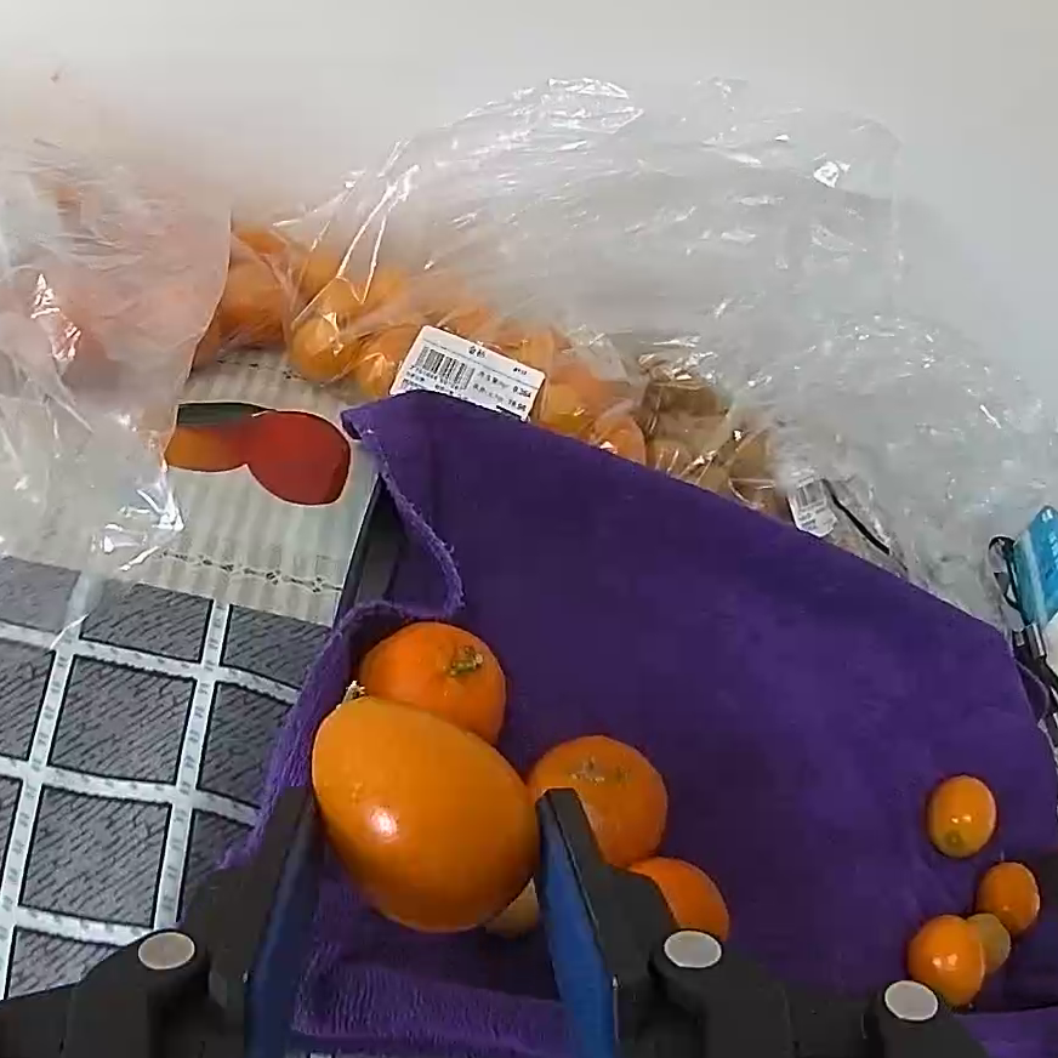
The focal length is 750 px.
depth check: moving the oval orange fruit at pixel x=427, y=819 to the purple towel at pixel x=798, y=694, does it go closer to the camera or farther from it? -> Farther
Is the oval orange fruit at pixel x=427, y=819 narrow enough for fingers limited to a 0.5 in opening? Yes or no? -> No
Is the oval orange fruit at pixel x=427, y=819 sitting left or right of the purple towel at pixel x=798, y=694 in the photo? -> Left
